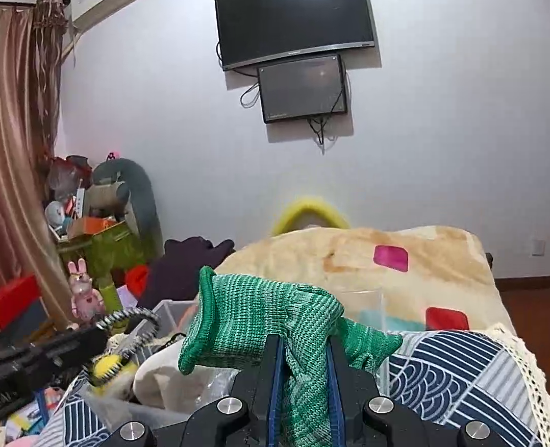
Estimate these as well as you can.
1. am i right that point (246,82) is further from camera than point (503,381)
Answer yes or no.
yes
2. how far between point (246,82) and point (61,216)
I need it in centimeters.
133.0 cm
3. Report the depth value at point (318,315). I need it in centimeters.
10.9 cm
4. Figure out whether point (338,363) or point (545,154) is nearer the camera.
point (338,363)
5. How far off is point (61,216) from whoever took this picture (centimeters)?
162.9 cm
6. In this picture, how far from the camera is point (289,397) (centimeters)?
9.2 cm
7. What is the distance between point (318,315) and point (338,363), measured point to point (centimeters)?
2.2 cm
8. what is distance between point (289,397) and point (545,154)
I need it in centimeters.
175.3 cm
